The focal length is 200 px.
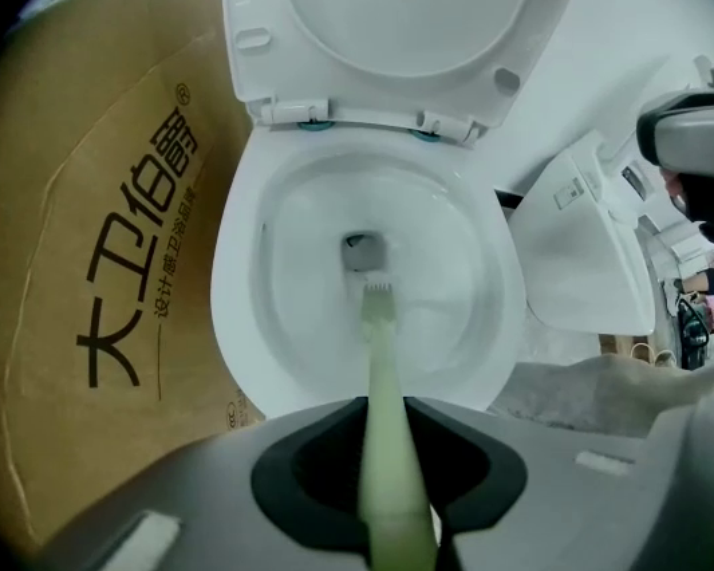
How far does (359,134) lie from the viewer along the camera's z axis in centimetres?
25.6

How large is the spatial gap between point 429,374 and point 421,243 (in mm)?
226

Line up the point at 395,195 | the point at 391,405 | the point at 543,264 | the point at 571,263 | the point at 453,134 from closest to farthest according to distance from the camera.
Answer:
the point at 391,405 → the point at 453,134 → the point at 395,195 → the point at 571,263 → the point at 543,264

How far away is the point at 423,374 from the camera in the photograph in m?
0.223

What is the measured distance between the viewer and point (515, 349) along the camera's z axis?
17.6cm

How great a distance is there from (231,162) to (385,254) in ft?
1.161

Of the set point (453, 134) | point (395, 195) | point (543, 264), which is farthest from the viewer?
point (543, 264)

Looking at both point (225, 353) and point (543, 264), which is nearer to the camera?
point (225, 353)

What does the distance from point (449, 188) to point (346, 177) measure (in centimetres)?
16.1

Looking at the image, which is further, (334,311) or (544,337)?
(544,337)

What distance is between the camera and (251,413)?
392 mm

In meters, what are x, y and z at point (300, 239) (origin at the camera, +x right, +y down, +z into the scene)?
(-0.086, -0.071, 0.309)

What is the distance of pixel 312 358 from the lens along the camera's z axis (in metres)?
0.227

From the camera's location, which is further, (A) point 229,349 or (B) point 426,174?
(B) point 426,174

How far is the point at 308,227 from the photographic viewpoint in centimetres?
32.3

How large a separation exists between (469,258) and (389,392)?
9.58 inches

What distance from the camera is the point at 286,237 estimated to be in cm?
28.1

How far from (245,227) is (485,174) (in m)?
0.334

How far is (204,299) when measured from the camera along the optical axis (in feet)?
0.927

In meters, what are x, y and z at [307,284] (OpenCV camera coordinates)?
(-0.073, -0.001, 0.298)

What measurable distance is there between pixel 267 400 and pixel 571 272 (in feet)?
2.576

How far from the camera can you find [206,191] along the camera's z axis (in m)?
0.284

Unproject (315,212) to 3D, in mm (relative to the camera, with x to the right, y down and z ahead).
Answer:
(-68, -118, 324)
